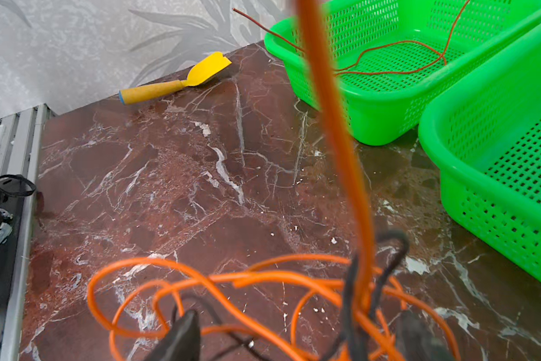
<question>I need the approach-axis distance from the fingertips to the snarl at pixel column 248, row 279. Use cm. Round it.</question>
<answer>14</answer>
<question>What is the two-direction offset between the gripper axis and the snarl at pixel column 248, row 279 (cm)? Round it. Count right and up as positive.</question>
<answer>(-4, -14)</answer>
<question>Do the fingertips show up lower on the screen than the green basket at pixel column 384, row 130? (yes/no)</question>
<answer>Yes.</answer>
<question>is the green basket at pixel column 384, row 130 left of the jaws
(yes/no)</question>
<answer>No.</answer>
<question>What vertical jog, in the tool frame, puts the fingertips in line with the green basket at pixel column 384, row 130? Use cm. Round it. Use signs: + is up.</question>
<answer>-5</answer>
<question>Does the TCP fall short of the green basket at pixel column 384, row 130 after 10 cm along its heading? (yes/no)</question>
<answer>Yes.</answer>
